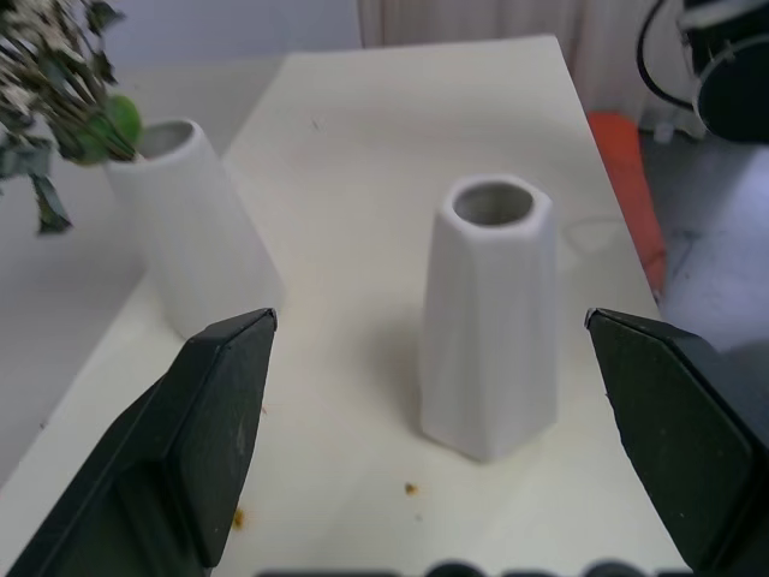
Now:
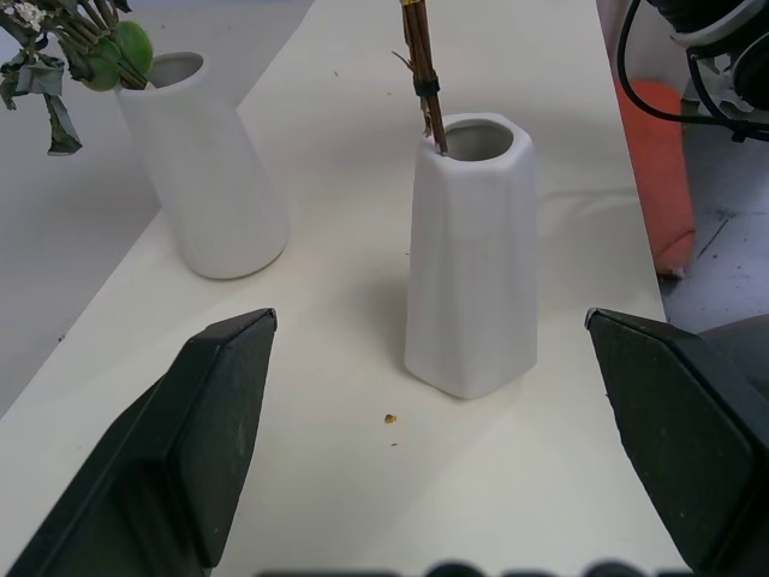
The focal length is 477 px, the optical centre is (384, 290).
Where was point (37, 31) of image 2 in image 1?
[25, 114]
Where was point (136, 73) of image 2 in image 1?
[125, 146]
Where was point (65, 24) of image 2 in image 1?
[53, 104]
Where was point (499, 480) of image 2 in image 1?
[532, 547]
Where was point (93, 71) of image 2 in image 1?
[82, 148]
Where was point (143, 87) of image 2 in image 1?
[131, 158]
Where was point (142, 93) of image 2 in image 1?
[131, 165]
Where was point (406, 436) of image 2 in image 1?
[429, 506]
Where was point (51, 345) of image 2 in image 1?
[33, 432]
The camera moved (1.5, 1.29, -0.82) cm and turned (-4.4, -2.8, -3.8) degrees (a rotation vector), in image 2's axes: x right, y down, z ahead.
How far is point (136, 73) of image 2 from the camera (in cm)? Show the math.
Match in image 1: (125, 146)
Lens distortion: small
Corrected for the turn = (125, 146) rotated by (4.4, 2.8, 3.8) degrees = (159, 93)
Disparity in x = 159 − 136 = 23 px
Pixels from centre = 159 − 384 = -225 px
Depth = (focal length × move right − pixels from centre × move ahead) / disparity = (477 × 1.5 − (-225) × (-0.82)) / 23 = (715.5 − 184.5) / 23 = 531 / 23 = 23.1 cm
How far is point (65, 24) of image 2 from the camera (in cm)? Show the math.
Match in image 1: (53, 104)
Lens distortion: small
Corrected for the turn = (53, 104) rotated by (4.4, 2.8, 3.8) degrees = (90, 46)
Disparity in x = 90 − 65 = 25 px
Pixels from centre = 90 − 384 = -294 px
Depth = (focal length × move right − pixels from centre × move ahead) / disparity = (477 × 1.5 − (-294) × (-0.82)) / 25 = (715.5 − 241.08) / 25 = 474.42 / 25 = 19.0 cm
